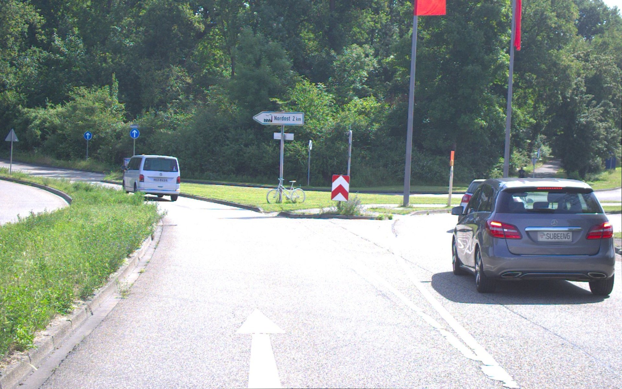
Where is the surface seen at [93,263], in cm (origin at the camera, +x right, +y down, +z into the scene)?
(-265, 89, 1365)

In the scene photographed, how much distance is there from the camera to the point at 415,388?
8166mm

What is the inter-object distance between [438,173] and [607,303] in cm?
6034

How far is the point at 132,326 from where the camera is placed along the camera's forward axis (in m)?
11.1

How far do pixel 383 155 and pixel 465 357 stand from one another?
65481mm

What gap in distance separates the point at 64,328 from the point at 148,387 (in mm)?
2207

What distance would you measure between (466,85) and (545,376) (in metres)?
70.7

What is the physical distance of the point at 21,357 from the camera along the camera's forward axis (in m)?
8.09

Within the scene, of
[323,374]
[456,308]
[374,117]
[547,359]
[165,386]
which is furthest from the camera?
[374,117]

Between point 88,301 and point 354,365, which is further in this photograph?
point 88,301

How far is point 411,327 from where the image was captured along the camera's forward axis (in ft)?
37.5

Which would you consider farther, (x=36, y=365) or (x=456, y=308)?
(x=456, y=308)

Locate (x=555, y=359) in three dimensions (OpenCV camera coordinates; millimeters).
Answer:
(2124, 1441, 9549)

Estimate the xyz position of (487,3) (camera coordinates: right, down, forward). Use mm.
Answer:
(12569, -13040, 78039)

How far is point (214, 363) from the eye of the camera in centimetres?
904

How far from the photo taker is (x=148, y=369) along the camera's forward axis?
866 centimetres

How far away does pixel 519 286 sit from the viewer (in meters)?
13.7

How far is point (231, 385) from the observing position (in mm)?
8083

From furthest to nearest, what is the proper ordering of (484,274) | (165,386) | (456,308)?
(484,274) → (456,308) → (165,386)

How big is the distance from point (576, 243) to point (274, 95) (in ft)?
211

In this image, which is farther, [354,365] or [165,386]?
[354,365]

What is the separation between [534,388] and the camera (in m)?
8.13

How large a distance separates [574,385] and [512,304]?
5.43m
